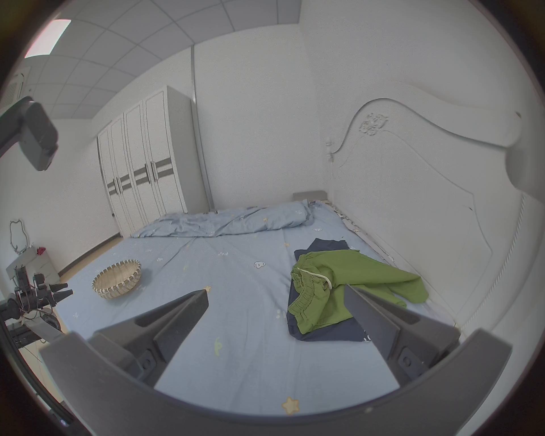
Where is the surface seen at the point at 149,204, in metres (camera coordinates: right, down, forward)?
(-1.536, -0.170, 1.516)

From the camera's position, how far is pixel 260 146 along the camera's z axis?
170.2 cm

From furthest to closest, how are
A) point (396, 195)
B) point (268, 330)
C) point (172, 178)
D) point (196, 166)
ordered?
point (196, 166)
point (172, 178)
point (396, 195)
point (268, 330)

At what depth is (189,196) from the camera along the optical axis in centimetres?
157.8

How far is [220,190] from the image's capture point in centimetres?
193.0

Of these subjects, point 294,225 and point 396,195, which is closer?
point 396,195

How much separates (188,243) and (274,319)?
745 millimetres

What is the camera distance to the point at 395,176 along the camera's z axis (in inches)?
17.12

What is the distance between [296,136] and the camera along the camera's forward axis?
5.364 ft

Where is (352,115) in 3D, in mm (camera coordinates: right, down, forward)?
(441, -561, 635)

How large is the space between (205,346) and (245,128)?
1.979 metres

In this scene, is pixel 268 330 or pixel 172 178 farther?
pixel 172 178

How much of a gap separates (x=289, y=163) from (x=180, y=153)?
1.289 meters

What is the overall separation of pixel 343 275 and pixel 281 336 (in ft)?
0.790

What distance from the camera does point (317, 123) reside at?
1553 millimetres

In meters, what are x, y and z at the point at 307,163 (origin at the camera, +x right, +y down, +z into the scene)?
(0.442, -0.686, 1.737)

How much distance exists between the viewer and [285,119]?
1566mm

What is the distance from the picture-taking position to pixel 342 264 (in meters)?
0.432

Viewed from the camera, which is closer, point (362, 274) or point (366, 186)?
point (362, 274)

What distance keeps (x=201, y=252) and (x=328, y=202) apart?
109.9 centimetres

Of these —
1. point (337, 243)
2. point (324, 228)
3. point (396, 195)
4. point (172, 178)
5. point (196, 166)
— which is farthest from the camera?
point (196, 166)

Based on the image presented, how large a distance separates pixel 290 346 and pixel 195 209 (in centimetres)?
174.8

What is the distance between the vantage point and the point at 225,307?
16.23 inches
